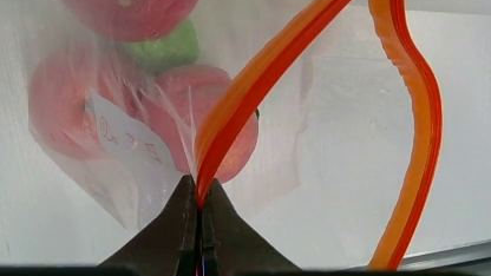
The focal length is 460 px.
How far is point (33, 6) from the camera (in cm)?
32.1
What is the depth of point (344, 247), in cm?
42.2
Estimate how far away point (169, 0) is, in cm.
28.4
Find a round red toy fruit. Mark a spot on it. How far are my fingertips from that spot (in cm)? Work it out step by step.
Where the fingertips would meet: at (203, 188), depth ~ 14.9 cm
Round red toy fruit: at (64, 81), depth ~ 33.5 cm
Forward = object depth - fingertip depth = 33.5 - 14.9 = 18.6 cm
Right of the fingertips ~ -10.4 cm
Down from the fingertips ~ -5.3 cm
Total distance = sqrt(forward**2 + right**2 + down**2) = sqrt(18.6**2 + (-10.4)**2 + (-5.3)**2) = 22.0 cm
